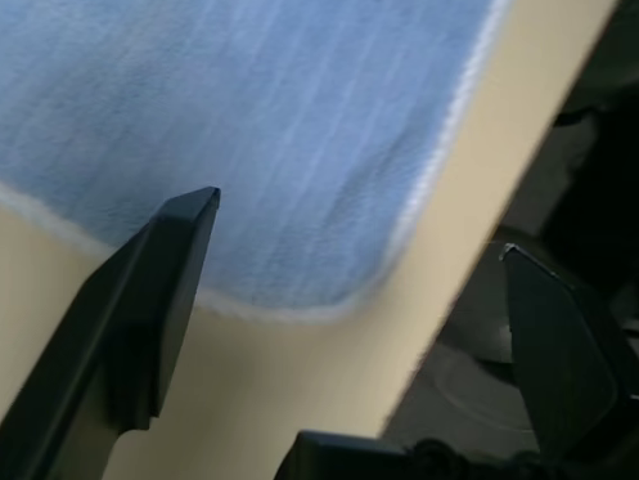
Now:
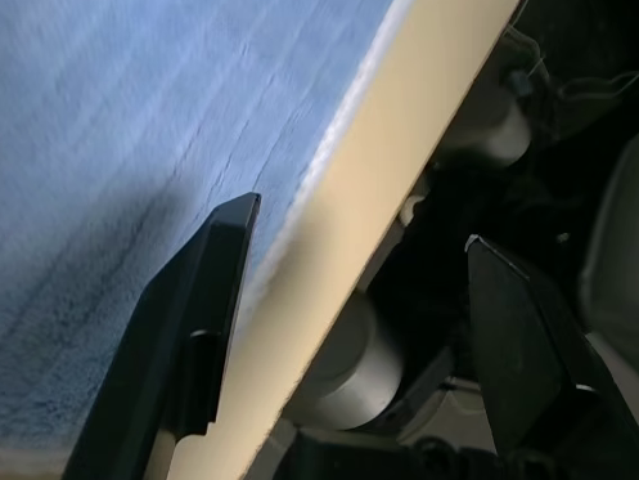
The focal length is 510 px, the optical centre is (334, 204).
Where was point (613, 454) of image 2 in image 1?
on the gripper
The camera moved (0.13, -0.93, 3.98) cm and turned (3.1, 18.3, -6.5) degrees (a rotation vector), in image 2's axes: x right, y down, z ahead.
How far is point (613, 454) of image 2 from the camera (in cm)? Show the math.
Match in image 1: it moves with the camera, so can't triangulate
Depth by eye ~ 7.5 cm
